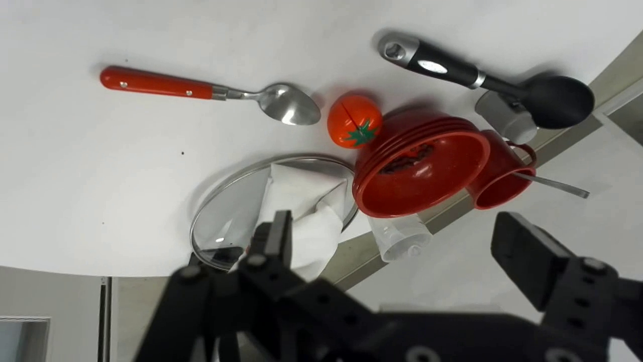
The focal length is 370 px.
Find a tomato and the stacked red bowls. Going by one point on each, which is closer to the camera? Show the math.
Tomato: pixel (353, 123), depth ≈ 37.0 cm
Stacked red bowls: pixel (437, 181), depth ≈ 48.4 cm
Comparison: 37.0 < 48.4
Closer: tomato
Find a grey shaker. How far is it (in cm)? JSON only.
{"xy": [507, 117], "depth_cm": 43.2}
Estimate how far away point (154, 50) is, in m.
0.289
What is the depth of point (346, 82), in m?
0.378
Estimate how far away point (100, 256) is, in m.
0.466
